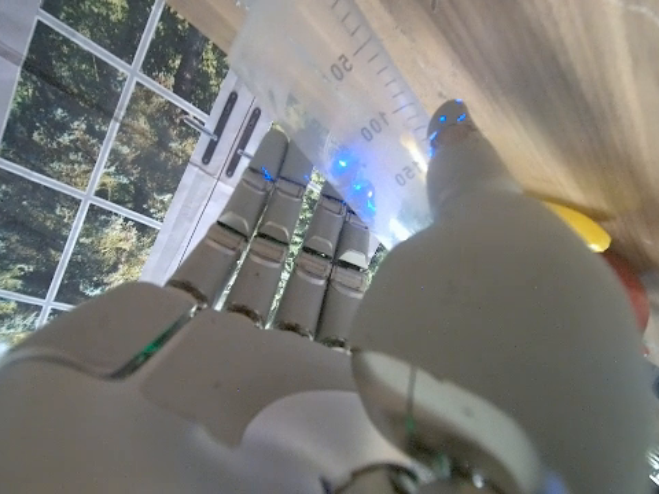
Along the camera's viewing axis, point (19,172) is 41 cm out.
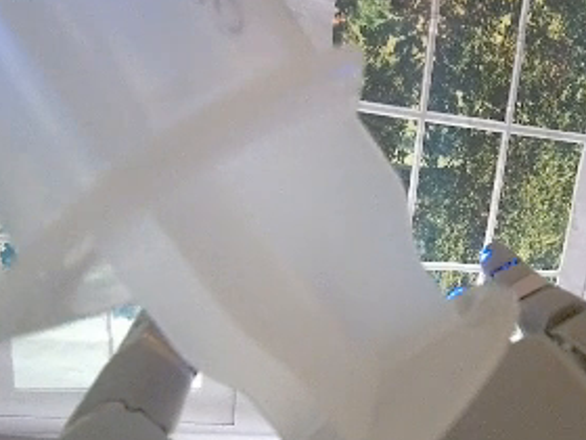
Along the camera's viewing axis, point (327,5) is 58 cm out.
